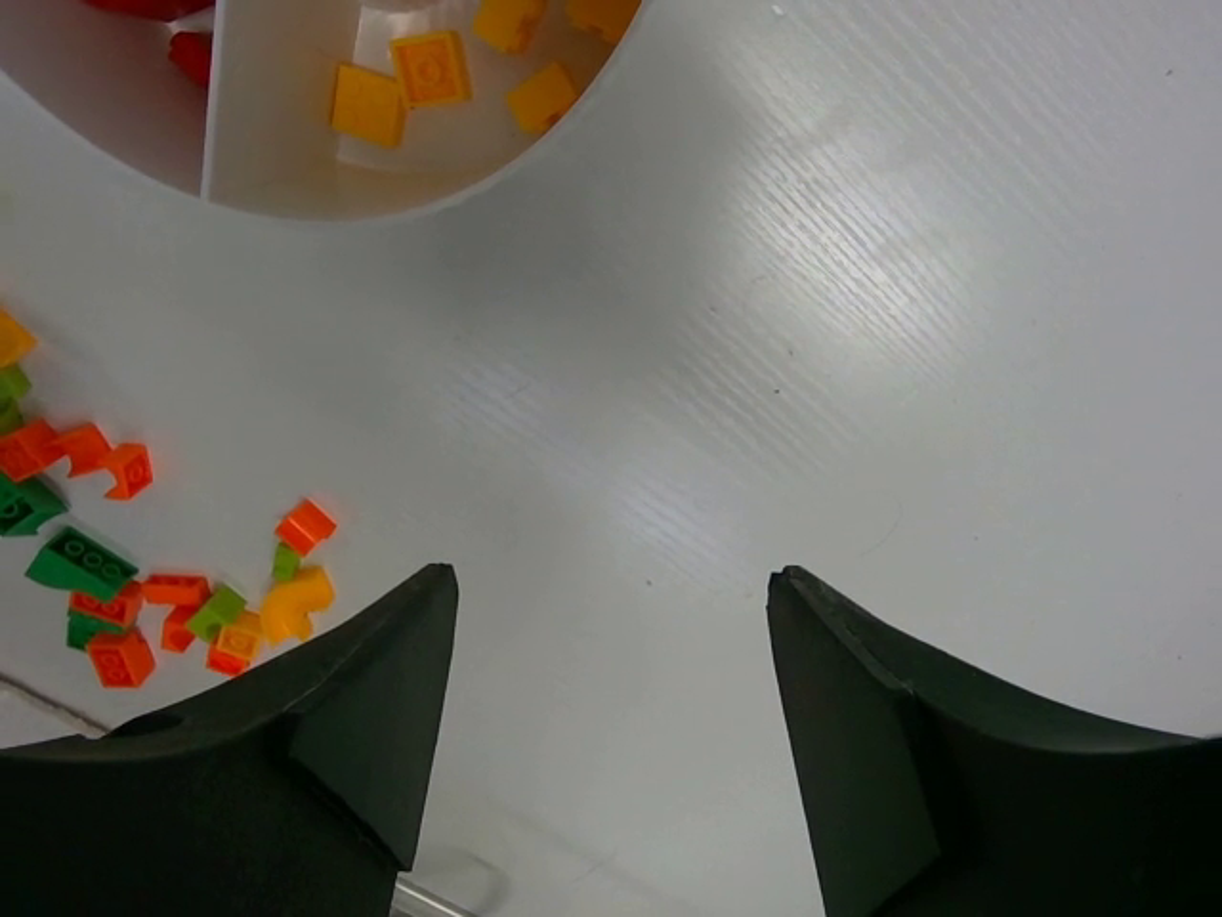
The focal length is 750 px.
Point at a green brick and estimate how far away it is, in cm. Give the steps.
Position in the image: (73, 564)
Opposite edges: (71, 588), (98, 545)
Size in the image = sqrt((98 - 71)^2 + (588 - 545)^2) = 51 px
Real size ≈ 1.9 cm
Distance from the camera = focal length * real size / size in the image = 750 * 1.9 / 51 = 27.9 cm
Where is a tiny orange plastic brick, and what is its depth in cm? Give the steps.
Position in the image: (430, 62)
Opposite edges: (398, 77), (464, 64)
Size in the image = sqrt((464 - 398)^2 + (77 - 64)^2) = 67 px
Real size ≈ 1.8 cm
Distance from the camera = focal length * real size / size in the image = 750 * 1.8 / 67 = 20.1 cm
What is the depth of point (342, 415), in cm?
27.4
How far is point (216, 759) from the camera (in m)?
0.06
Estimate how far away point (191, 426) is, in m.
0.28
